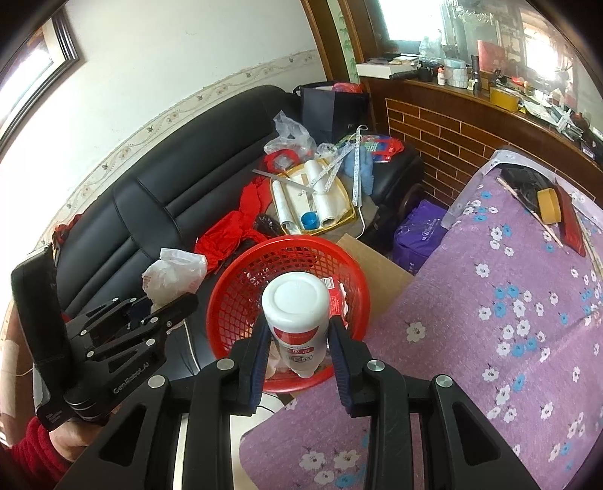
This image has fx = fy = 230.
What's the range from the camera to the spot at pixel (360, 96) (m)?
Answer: Roughly 0.835 m
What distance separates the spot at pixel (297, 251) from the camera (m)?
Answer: Roughly 0.333 m
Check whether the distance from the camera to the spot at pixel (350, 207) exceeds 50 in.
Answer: No
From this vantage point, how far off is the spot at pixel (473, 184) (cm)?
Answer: Roughly 40.7 cm
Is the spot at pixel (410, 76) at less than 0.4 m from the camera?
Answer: No
